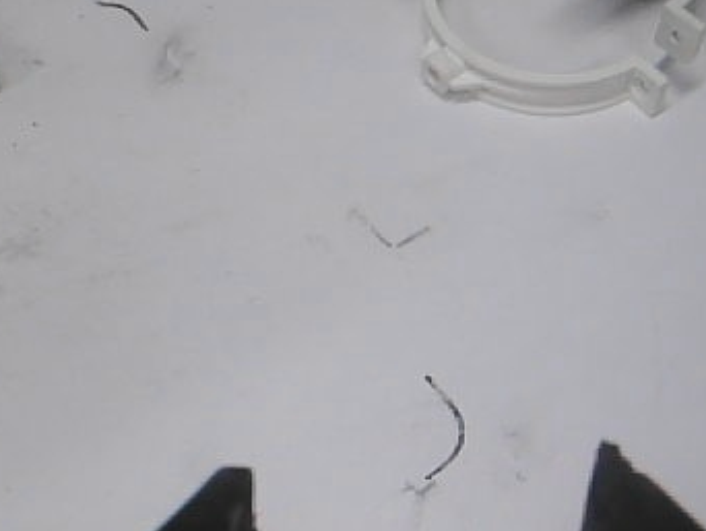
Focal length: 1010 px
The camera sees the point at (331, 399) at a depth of 0.38 m.
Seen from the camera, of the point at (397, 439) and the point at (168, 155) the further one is the point at (168, 155).
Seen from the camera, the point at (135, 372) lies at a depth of 0.39 m.
